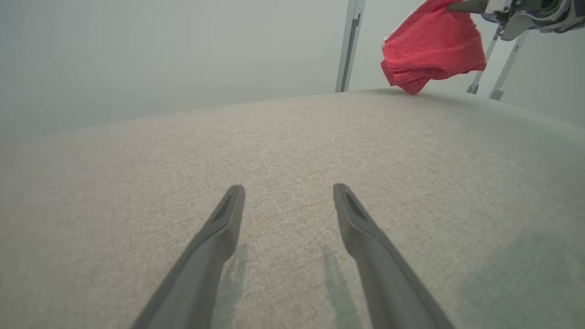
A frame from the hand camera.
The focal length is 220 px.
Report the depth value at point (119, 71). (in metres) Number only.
0.482
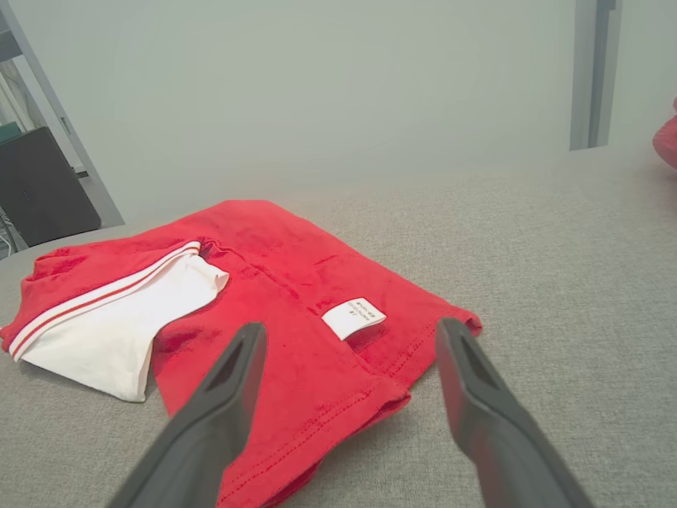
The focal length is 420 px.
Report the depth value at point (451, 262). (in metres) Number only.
0.301
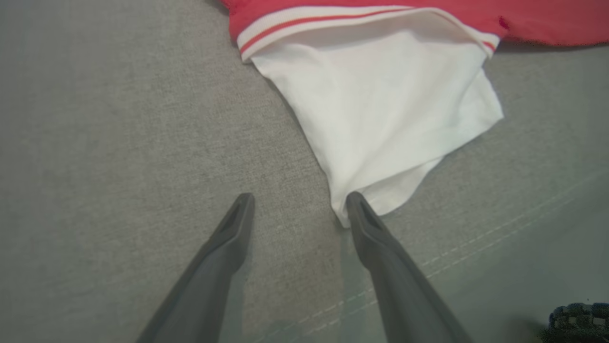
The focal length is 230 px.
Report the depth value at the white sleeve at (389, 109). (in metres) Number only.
0.119
